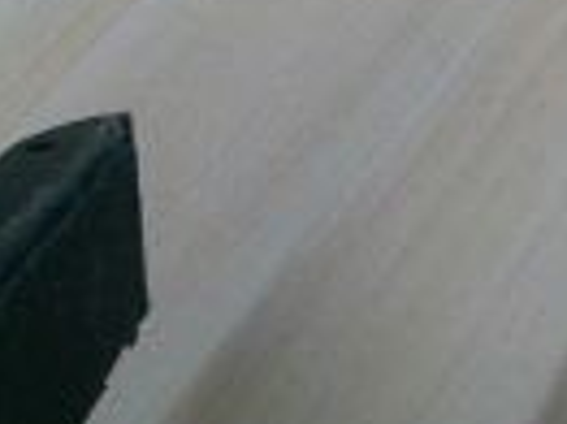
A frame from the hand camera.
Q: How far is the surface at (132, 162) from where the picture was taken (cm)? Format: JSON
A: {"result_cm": 9.2}
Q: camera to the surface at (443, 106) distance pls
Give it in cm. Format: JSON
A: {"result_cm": 13.6}
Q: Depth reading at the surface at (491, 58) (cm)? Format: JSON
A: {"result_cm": 13.8}
